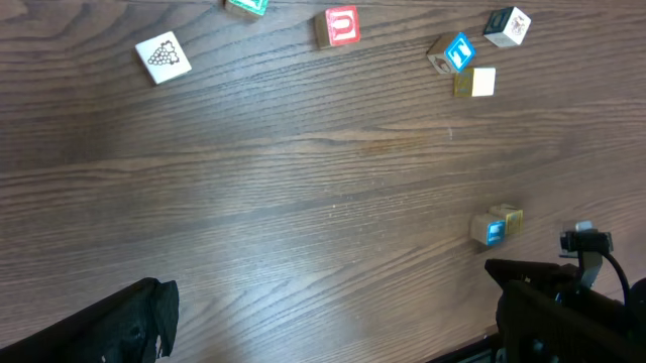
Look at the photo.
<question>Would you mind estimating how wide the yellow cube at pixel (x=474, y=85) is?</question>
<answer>approx. 3.0 centimeters</answer>
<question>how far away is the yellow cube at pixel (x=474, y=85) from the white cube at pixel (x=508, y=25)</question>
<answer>approx. 7.2 centimeters</answer>
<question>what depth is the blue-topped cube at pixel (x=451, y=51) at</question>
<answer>approx. 33.5 centimeters</answer>
